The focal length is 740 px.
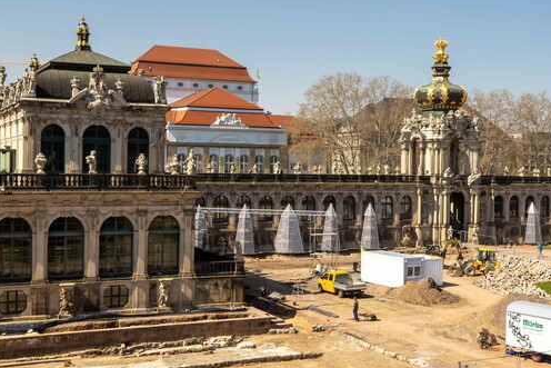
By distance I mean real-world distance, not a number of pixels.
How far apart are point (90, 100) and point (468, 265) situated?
3810cm

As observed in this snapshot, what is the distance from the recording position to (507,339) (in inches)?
1528

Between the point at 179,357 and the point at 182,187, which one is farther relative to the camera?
the point at 182,187

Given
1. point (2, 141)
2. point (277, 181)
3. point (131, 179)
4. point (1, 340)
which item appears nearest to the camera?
point (1, 340)

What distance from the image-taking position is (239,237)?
6816cm

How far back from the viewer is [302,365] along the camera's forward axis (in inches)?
1449

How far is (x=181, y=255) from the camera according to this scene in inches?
1768

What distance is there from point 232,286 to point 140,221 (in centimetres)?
702

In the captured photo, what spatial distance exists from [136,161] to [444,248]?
4164cm

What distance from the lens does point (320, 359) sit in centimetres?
3799

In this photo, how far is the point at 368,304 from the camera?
5316 centimetres

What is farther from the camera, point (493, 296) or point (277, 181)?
point (277, 181)

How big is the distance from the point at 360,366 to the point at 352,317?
37.0ft

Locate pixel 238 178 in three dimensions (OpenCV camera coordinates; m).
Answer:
(-3.73, -0.54, 73.69)

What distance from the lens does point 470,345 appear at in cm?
4131

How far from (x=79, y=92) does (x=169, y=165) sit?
7574mm

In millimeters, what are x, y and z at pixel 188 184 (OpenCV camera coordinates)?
(-5330, 7, 45106)

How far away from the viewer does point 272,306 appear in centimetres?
4993

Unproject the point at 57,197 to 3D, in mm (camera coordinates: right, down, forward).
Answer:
(-12351, 760, 41654)

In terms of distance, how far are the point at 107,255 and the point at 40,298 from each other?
14.8 ft

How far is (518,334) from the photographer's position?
3810cm

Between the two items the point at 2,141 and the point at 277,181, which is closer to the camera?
the point at 2,141

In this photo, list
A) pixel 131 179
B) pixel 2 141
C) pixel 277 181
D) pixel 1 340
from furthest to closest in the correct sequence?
pixel 277 181
pixel 2 141
pixel 131 179
pixel 1 340
